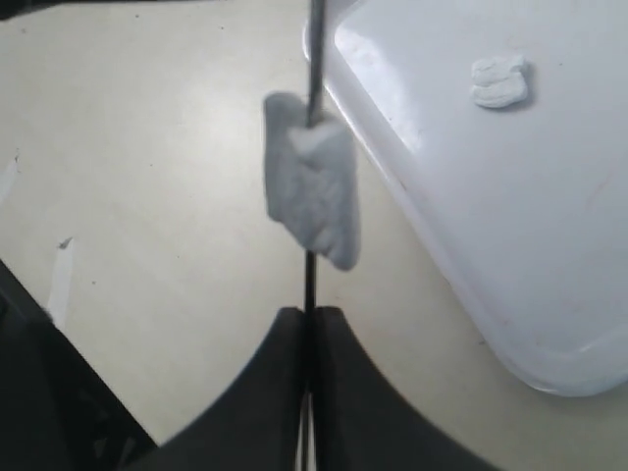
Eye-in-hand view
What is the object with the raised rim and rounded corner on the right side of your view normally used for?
It is a tray, normally used for holding or carrying things.
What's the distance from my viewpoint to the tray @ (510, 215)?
23.3 cm
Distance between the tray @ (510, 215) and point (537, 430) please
9.6 cm
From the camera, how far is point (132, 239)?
33.5 cm
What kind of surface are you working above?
I am working above a flat, pale beige surface with some small specks and marks on it.
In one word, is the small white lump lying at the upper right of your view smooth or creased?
Creased
